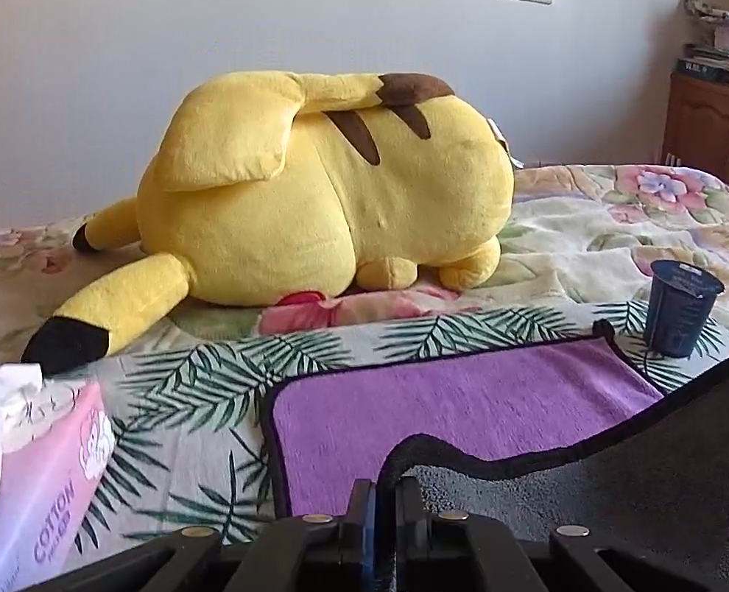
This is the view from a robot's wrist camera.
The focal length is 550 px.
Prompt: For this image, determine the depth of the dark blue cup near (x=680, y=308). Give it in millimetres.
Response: 386

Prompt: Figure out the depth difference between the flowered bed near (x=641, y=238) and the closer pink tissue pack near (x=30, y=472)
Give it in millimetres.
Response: 467

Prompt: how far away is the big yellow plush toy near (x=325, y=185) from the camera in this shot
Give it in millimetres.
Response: 501

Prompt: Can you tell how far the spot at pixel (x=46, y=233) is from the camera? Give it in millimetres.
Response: 692

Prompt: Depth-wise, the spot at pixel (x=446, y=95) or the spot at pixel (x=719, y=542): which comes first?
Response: spot at pixel (x=719, y=542)

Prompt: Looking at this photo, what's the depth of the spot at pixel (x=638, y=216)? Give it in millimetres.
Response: 772

